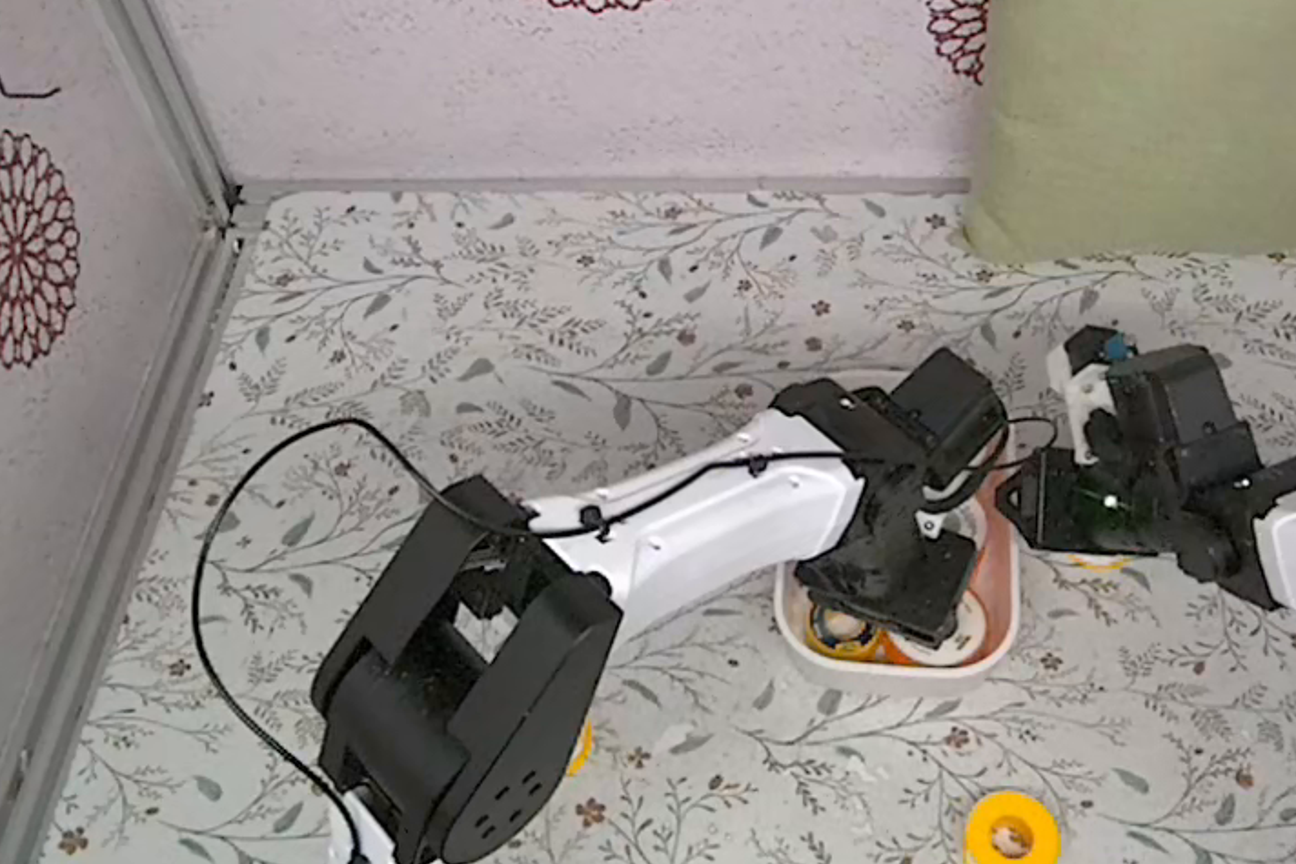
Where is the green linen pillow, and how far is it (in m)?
(1145, 84), 1.035 m
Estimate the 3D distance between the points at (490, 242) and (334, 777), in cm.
70.3
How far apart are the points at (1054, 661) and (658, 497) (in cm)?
46.6
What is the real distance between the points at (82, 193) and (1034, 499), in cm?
77.0
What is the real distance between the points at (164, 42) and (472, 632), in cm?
78.5
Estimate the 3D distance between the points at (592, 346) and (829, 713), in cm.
37.4
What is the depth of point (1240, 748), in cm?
90.5
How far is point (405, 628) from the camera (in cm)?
53.4
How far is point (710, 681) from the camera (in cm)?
93.6
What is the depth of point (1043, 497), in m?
0.852
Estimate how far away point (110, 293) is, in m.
1.110
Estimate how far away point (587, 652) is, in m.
0.512
